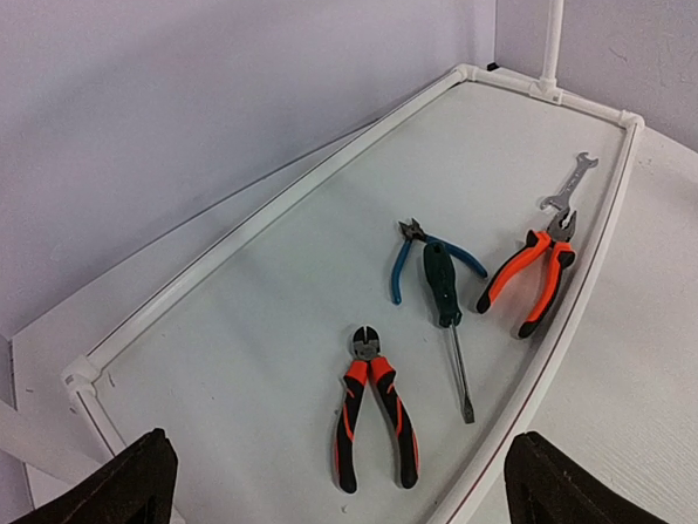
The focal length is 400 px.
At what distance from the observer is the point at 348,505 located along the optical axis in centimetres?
28.0

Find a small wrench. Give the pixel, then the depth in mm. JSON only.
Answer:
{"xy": [572, 183], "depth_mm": 507}

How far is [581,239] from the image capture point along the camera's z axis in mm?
437

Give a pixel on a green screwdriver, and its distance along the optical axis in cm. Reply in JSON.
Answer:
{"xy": [445, 305], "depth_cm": 38.0}

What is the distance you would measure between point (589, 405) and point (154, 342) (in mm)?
458

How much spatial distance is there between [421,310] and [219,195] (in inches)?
14.73

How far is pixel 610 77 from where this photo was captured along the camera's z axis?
645 millimetres

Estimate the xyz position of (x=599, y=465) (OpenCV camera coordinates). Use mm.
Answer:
(212, 173, 263)

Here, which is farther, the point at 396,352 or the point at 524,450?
the point at 396,352

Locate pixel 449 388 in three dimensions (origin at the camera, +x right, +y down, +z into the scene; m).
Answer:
(0.090, 0.113, 0.340)

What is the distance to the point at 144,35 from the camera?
39.9cm

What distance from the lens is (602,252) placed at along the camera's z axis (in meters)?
0.415

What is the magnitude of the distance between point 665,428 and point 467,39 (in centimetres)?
81.6

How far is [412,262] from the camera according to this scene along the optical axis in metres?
0.449

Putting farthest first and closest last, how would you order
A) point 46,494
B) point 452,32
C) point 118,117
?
point 452,32
point 118,117
point 46,494

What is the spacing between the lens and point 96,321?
44.7cm

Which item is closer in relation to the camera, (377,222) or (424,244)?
(424,244)

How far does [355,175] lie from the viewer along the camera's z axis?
0.579 m

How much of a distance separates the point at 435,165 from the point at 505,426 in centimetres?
38.6
